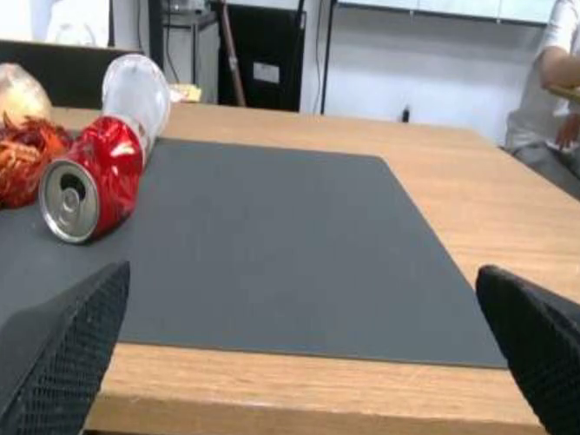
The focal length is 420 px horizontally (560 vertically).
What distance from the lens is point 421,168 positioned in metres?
0.61

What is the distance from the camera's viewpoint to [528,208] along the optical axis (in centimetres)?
50.6

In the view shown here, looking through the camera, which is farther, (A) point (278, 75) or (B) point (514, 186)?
(A) point (278, 75)

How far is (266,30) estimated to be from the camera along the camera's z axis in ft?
8.56

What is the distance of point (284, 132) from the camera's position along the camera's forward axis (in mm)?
717

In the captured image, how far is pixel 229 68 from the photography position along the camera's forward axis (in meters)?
2.68

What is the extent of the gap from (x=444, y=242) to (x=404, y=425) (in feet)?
0.71

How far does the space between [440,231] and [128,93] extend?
14.96 inches

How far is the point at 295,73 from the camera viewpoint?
8.855 ft

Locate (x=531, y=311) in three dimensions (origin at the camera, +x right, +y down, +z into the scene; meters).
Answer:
(0.055, 0.016, 0.098)

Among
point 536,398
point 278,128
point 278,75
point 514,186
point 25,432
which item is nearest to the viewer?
point 25,432

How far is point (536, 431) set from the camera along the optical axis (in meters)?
0.22

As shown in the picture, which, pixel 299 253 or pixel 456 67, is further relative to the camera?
pixel 456 67

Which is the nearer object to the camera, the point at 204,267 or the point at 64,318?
the point at 64,318

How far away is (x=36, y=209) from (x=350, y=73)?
102.98 inches

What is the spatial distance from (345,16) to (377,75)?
1.151 ft

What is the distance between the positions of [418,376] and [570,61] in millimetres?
1489

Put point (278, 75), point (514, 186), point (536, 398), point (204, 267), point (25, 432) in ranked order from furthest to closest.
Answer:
point (278, 75) → point (514, 186) → point (204, 267) → point (536, 398) → point (25, 432)

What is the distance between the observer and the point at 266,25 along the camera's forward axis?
2.60 meters

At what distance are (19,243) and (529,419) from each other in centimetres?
36.6

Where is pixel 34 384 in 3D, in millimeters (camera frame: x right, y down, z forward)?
(-43, 21, 66)

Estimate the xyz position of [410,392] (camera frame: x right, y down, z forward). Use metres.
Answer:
(0.067, 0.074, 0.236)

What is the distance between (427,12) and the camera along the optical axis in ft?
7.91
